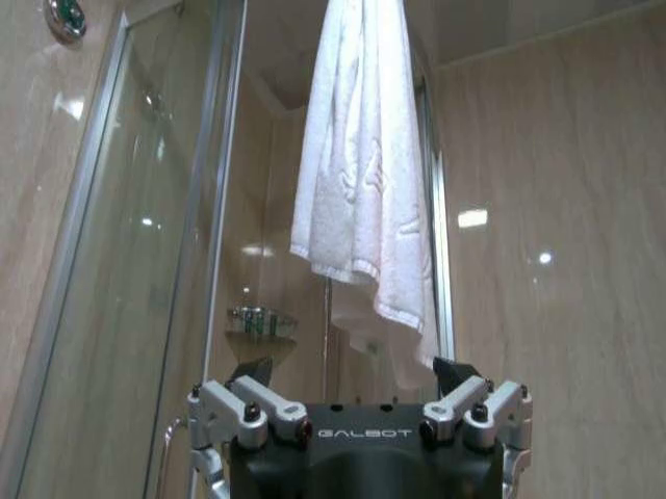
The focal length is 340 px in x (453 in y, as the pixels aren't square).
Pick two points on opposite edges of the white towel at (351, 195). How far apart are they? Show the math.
Real span ≈ 27.1 cm
Edges: (296, 199), (424, 190)
Span in pixels = √((424 - 296)² + (199 - 190)²) = 128 px
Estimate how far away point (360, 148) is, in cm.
66.1
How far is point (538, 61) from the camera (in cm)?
145.0
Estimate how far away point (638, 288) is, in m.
1.110
